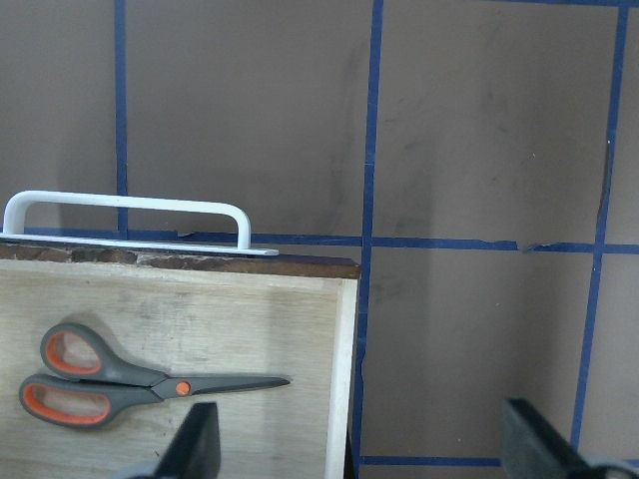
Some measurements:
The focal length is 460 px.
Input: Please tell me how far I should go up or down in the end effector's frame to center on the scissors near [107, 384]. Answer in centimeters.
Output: The TCP, moving up or down in the gripper's frame to center on the scissors near [107, 384], needs to go 7 centimeters down.
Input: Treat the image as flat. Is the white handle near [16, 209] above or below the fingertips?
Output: In the image, the white handle near [16, 209] is above the fingertips.
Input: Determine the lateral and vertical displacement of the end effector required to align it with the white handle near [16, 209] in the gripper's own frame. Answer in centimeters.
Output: It's 22 centimeters to the left and 6 centimeters up in the gripper's frame.
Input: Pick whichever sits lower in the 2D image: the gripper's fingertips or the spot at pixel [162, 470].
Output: In the 2D image, the spot at pixel [162, 470] appears lower than the gripper's fingertips.
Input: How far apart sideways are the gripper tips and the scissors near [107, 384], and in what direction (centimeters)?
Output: Estimate: 18 centimeters to the left.
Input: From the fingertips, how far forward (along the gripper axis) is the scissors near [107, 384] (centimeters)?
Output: Approx. 19 centimeters.
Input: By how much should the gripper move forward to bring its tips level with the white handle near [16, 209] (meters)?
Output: Something like 0.16 meters.
